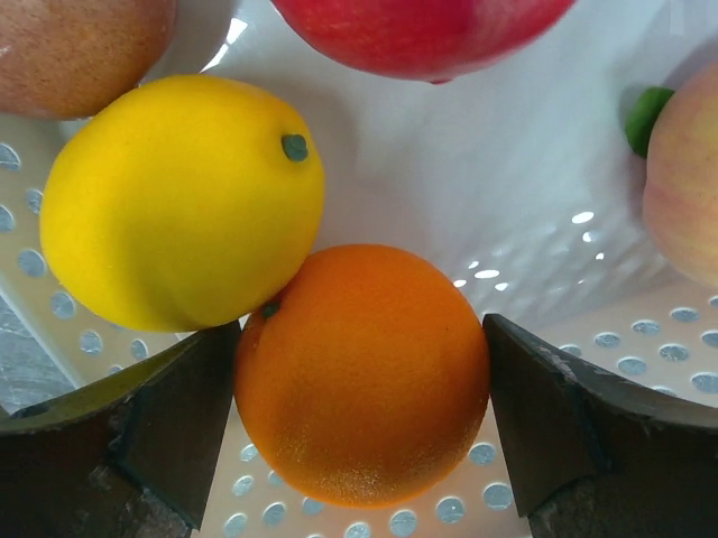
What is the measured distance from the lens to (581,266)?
174mm

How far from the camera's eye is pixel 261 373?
0.114m

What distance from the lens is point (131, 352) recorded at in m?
0.151

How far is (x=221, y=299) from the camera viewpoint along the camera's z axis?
0.347 ft

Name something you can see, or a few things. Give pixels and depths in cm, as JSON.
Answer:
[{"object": "lemon", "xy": [180, 201], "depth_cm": 9.6}, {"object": "orange", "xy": [359, 374], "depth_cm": 10.8}]

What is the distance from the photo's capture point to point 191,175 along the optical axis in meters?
0.096

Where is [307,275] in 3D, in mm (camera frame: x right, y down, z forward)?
(-16, 2, 122)

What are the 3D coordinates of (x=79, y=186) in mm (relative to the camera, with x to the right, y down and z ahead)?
(-64, -18, 96)

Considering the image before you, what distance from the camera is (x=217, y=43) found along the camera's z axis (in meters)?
0.136

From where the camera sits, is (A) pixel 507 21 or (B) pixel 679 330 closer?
(A) pixel 507 21

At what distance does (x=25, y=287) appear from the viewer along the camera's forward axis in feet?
0.400

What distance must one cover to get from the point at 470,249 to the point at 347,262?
6.5cm

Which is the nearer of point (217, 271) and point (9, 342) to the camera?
point (217, 271)

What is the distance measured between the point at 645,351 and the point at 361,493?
118 mm

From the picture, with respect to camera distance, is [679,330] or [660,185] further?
[679,330]

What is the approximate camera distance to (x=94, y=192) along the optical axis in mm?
95

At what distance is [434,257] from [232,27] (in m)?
0.104

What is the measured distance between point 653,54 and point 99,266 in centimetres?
17.7
